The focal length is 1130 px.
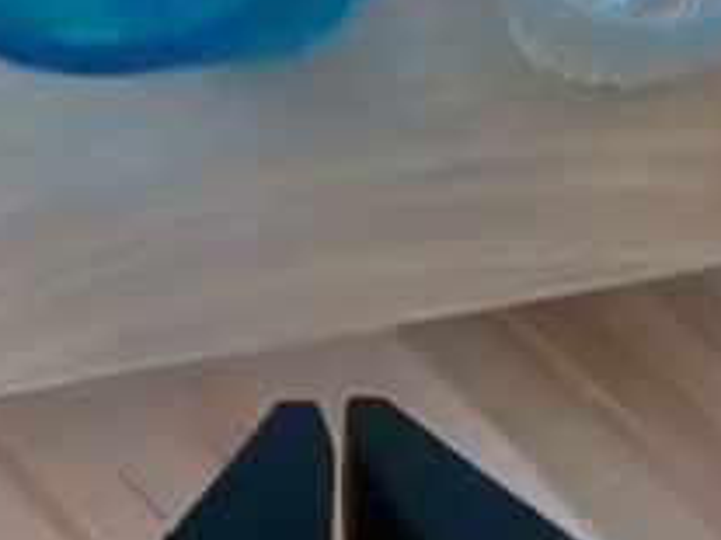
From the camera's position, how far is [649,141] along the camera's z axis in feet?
0.643

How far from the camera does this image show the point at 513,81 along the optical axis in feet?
0.651

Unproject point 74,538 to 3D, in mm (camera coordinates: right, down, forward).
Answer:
(-69, 64, 267)

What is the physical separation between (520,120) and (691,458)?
0.089 meters

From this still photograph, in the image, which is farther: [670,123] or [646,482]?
[646,482]

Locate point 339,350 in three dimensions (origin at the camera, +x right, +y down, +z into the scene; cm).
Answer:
(-0.5, 1.8, 25.3)

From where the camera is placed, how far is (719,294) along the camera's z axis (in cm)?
24.1

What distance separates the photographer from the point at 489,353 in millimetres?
249

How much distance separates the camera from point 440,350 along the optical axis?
9.85 inches

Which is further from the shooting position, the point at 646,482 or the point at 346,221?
the point at 646,482

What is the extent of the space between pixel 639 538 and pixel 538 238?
3.26 inches

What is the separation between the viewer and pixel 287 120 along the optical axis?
205 millimetres

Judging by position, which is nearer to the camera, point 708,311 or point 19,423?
point 708,311

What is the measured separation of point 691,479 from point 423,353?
6.1 cm

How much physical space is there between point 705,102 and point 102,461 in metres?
0.155

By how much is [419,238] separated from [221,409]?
0.079 meters

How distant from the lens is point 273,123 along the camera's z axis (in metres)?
0.205

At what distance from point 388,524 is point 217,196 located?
0.134 metres

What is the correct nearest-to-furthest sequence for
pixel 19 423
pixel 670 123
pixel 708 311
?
pixel 670 123, pixel 708 311, pixel 19 423

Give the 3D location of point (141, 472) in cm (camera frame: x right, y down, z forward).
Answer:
(-5.2, 4.7, 26.3)

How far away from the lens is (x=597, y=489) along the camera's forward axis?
24.8 cm

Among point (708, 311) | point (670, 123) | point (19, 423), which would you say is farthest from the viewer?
point (19, 423)

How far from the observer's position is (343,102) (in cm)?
20.3
